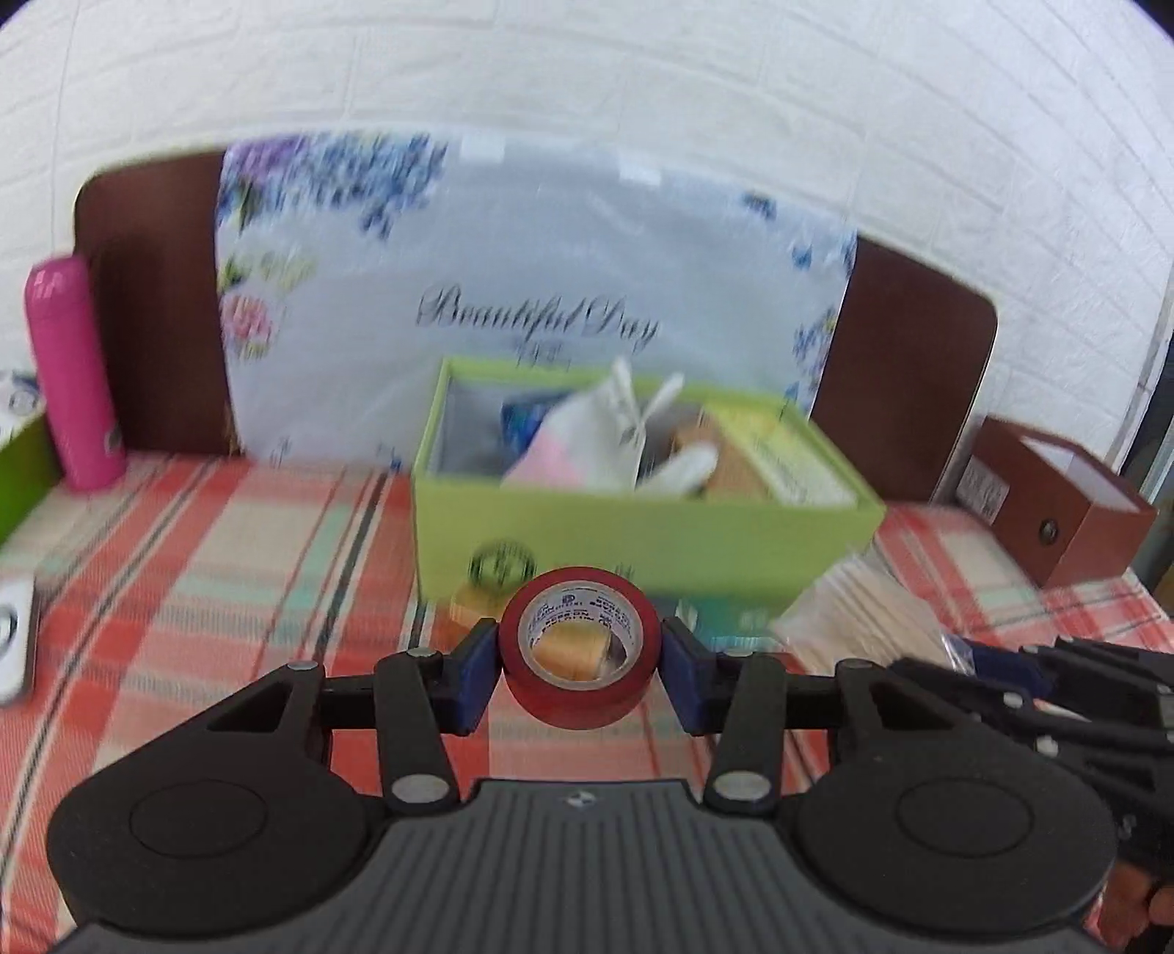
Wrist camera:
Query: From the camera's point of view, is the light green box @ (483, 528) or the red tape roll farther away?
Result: The light green box is the farther one.
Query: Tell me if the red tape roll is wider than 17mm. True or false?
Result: True
